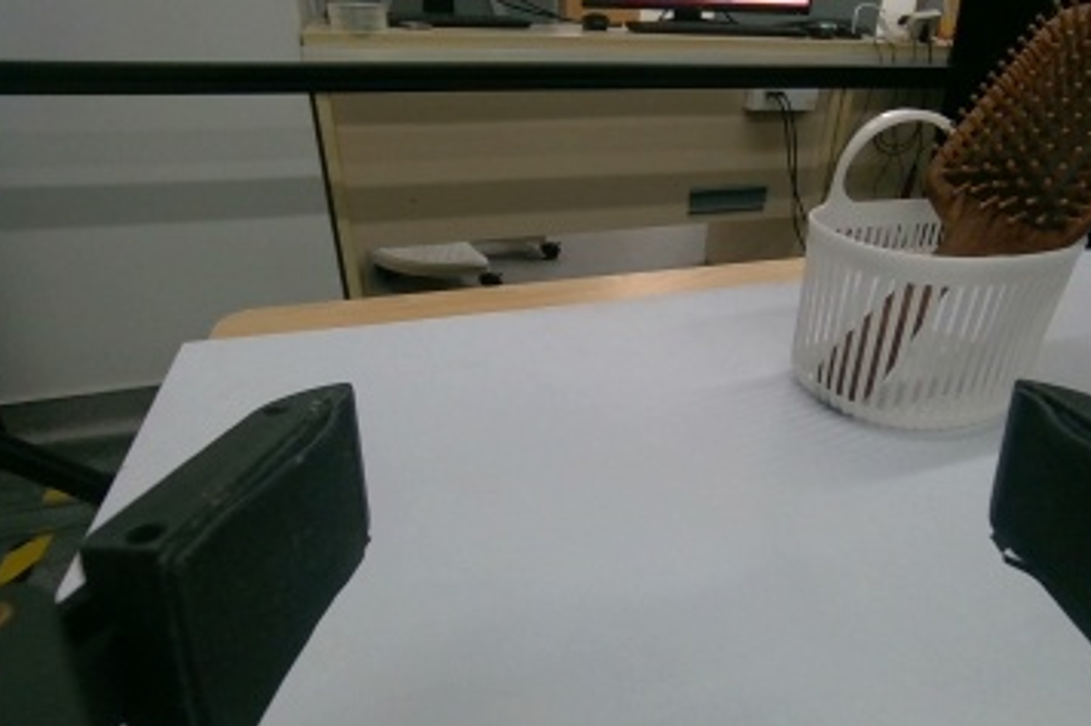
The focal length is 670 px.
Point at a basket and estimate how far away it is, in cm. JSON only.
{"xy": [920, 323], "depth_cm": 30.5}
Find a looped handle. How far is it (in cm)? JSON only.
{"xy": [893, 117], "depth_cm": 34.1}
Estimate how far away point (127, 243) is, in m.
1.210
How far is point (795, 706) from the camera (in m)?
0.202
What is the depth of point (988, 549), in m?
0.263
